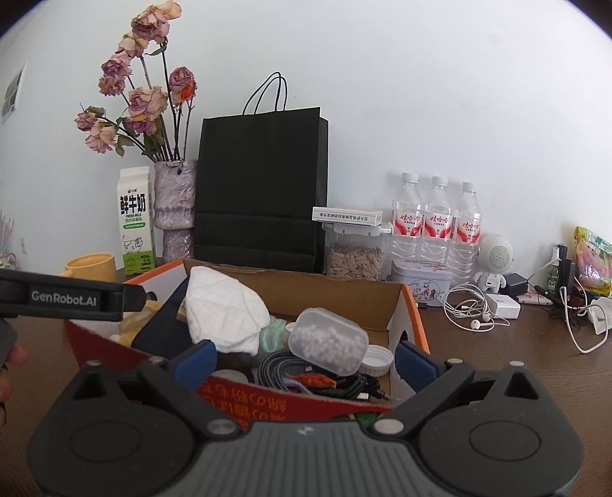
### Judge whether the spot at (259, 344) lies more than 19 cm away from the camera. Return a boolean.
true

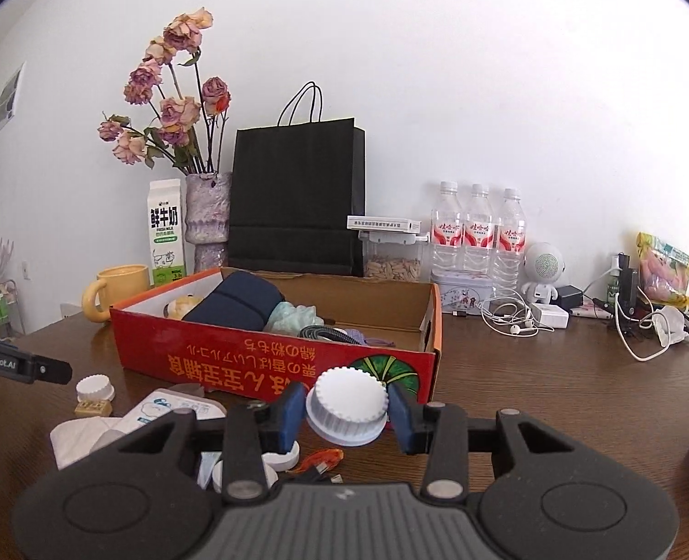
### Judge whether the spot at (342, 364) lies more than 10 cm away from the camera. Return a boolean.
true

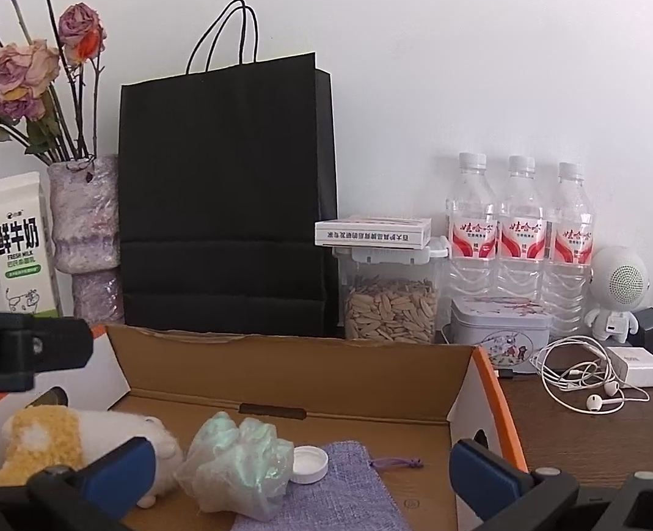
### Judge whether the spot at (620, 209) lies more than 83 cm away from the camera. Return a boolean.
false

